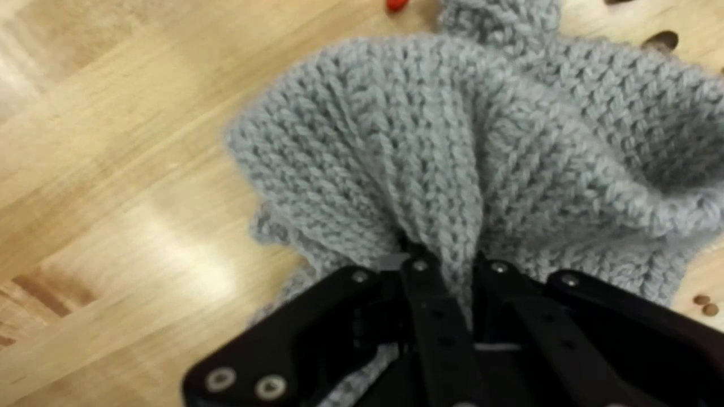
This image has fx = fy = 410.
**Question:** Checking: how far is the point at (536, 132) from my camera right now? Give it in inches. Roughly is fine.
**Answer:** 5 in.

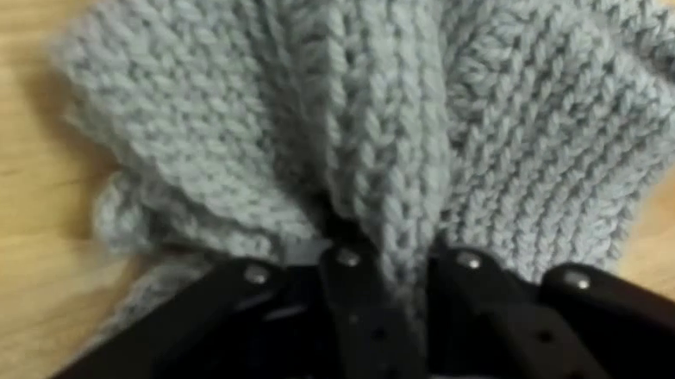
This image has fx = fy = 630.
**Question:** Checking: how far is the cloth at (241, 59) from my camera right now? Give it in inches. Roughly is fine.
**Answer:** 5 in.

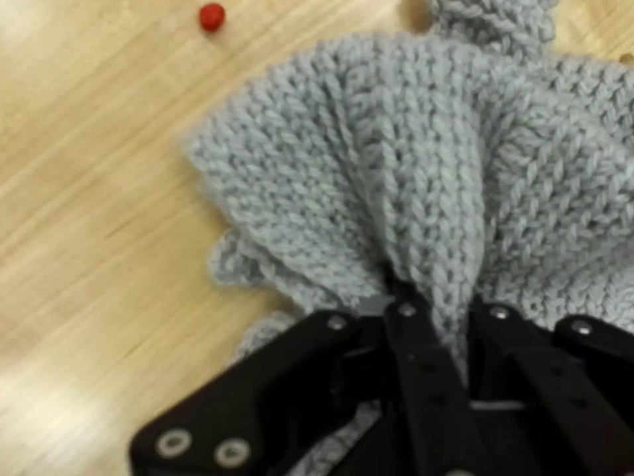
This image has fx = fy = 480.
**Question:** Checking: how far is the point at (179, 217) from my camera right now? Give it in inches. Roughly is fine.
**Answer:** 6 in.

